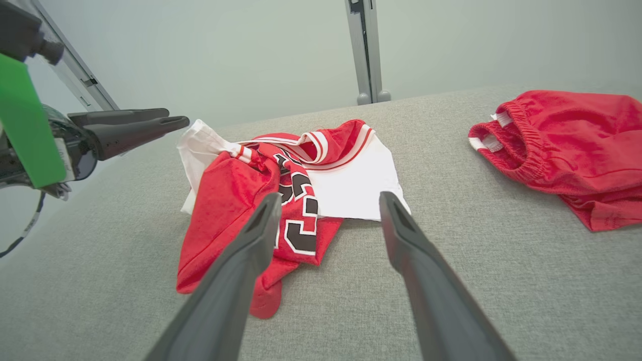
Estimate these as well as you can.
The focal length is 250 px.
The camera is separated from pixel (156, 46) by 82.1 centimeters.
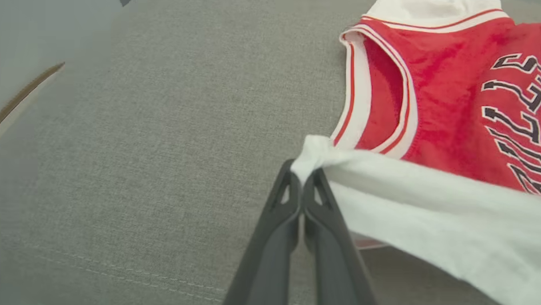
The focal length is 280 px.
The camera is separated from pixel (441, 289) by 17.9 centimeters.
